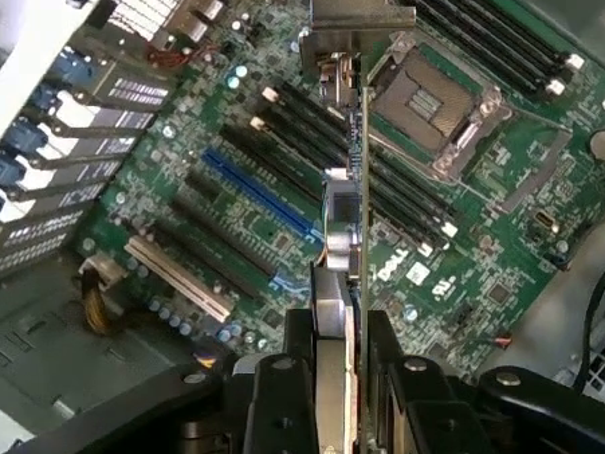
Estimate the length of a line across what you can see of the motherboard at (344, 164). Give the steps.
Real size ≈ 28.7 cm
Edge pixels: (195, 53), (530, 303)
Size in the image = √((530 - 195)² + (303 - 53)²) = 418 px
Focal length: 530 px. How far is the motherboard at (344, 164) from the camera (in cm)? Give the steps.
Distance = focal length × real size / size in the image = 530 × 28.7 / 418 = 36.4 cm
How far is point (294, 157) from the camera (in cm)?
36.4
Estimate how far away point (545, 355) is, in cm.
37.2
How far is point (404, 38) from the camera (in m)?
0.352
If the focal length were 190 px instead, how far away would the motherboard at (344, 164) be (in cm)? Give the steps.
Distance = focal length × real size / size in the image = 190 × 28.7 / 418 = 13.0 cm
